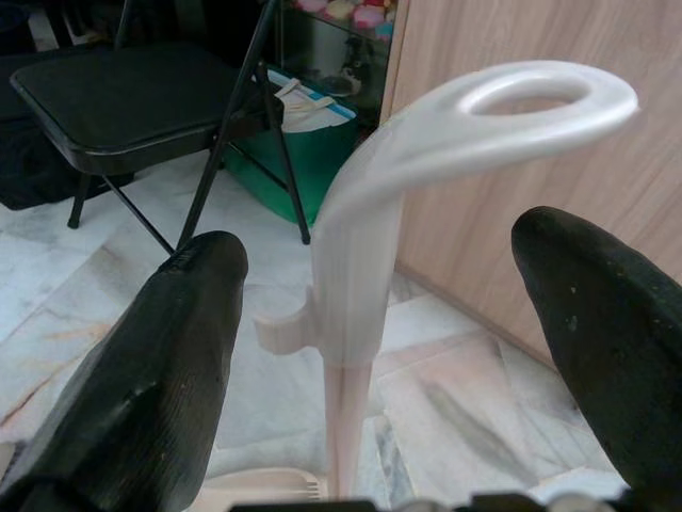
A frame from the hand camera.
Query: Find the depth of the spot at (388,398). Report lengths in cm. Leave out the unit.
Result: 82.8
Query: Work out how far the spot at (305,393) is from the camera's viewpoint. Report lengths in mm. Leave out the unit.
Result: 818
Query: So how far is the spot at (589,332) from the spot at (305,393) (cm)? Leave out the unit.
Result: 79.4
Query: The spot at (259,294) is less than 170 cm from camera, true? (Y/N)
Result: Y
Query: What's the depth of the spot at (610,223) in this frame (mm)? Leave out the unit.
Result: 607
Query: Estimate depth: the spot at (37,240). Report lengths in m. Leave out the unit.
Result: 1.012
